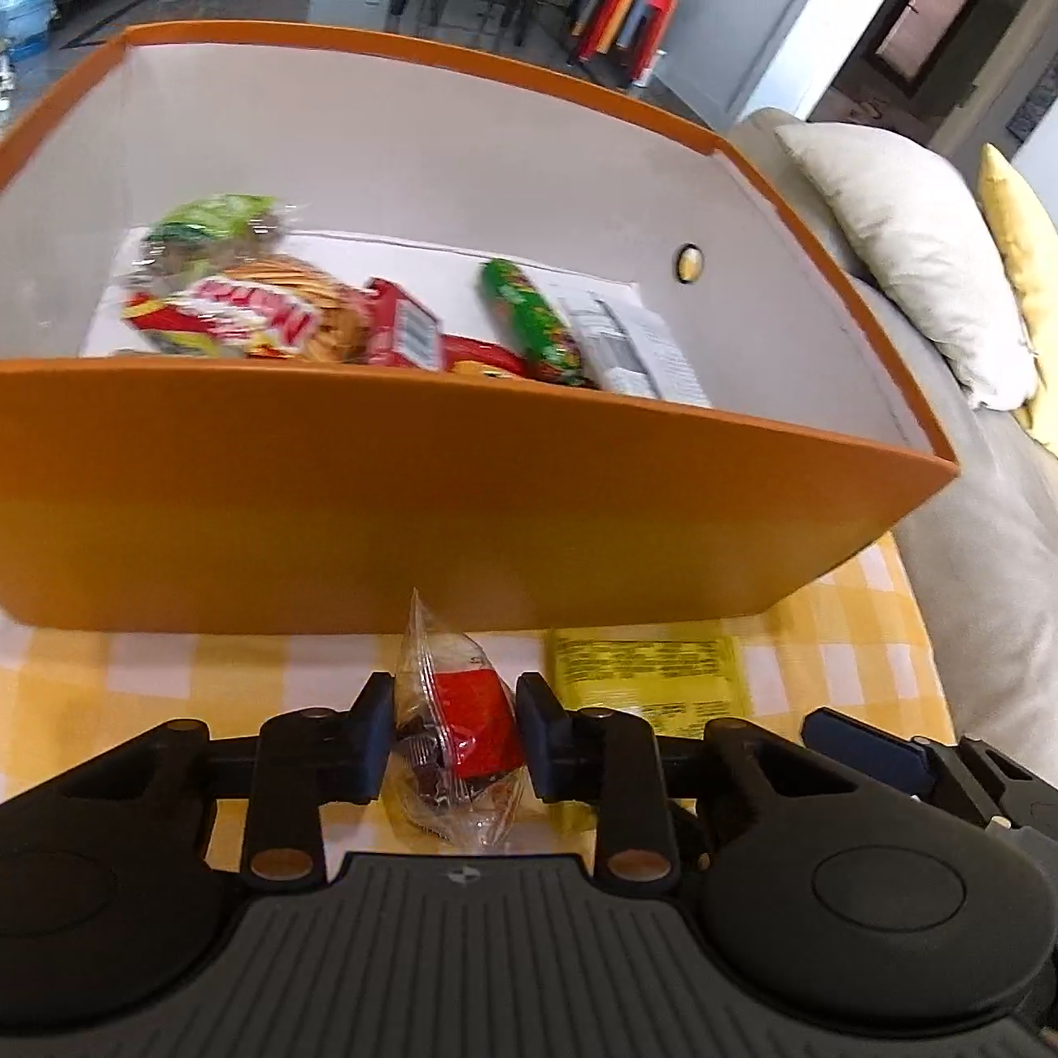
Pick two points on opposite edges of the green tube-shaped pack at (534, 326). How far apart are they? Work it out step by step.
Actual span ≈ 2.2 cm
Endpoints: (513, 339), (557, 313)
Span in the image = sqrt((557 - 513)^2 + (339 - 313)^2) = 51 px
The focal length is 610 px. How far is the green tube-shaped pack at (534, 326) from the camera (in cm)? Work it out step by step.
Distance from the camera = focal length * actual span / span in the image = 610 * 2.2 / 51 = 26.3 cm
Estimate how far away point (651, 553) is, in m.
0.160
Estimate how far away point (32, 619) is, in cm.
14.9
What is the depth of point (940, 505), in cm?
40.7
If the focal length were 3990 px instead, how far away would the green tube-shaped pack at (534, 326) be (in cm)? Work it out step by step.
Distance from the camera = focal length * actual span / span in the image = 3990 * 2.2 / 51 = 172.1 cm
